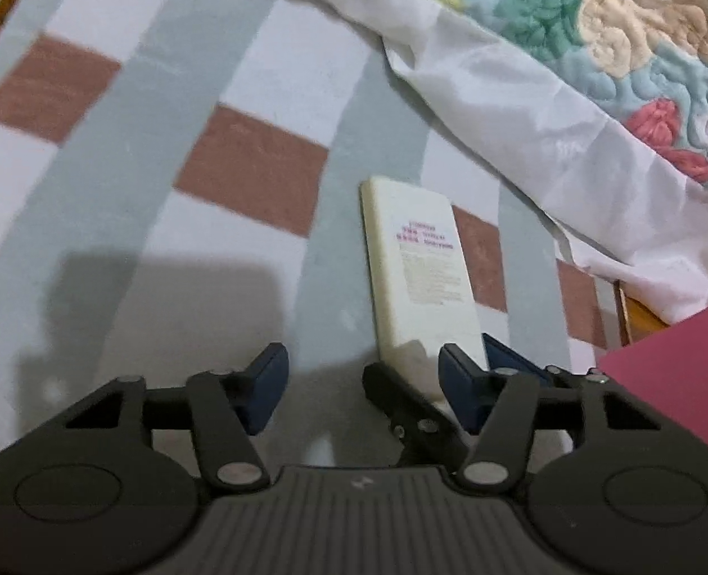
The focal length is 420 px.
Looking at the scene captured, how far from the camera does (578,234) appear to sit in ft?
1.02

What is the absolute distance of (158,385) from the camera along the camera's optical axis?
0.475ft

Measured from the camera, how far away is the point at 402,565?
0.04 metres

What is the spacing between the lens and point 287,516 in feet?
0.18

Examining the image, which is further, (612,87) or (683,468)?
(612,87)

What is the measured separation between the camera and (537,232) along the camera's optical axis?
1.000 feet

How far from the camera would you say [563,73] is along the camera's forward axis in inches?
8.98

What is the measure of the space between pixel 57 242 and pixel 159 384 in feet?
0.24

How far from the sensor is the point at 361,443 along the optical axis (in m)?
0.17

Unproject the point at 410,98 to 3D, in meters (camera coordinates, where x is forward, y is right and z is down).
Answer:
(0.263, 0.038, -0.128)

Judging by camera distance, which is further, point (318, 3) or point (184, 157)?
point (318, 3)

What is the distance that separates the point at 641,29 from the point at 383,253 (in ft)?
0.76

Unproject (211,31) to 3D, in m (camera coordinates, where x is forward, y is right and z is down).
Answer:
(0.205, -0.085, -0.150)

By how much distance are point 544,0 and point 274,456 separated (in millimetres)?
288

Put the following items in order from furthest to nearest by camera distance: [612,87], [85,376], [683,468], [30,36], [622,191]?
[622,191] → [612,87] → [30,36] → [85,376] → [683,468]

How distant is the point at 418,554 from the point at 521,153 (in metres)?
0.28

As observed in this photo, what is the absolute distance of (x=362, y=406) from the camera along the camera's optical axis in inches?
7.13

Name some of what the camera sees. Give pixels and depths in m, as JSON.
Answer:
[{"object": "smooth cream remote", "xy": [419, 272], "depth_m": 0.207}, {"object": "checked bedsheet", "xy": [129, 199], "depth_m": 0.168}, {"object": "pink box", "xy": [703, 380], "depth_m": 0.187}]
